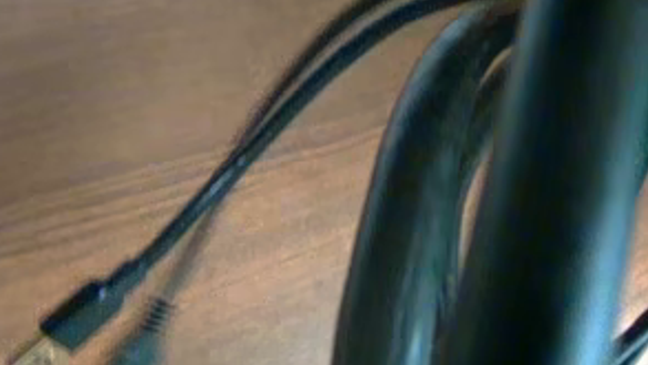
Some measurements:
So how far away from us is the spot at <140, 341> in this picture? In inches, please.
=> Approximately 19.9 inches.
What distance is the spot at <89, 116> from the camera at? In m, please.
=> Approximately 0.553 metres.
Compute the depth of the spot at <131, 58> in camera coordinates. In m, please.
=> Approximately 0.584 metres.
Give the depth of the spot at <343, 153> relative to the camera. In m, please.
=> Approximately 0.630 metres.
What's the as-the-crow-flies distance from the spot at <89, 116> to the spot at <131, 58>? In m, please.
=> Approximately 0.063 metres.
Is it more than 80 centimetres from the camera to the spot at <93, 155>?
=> No.
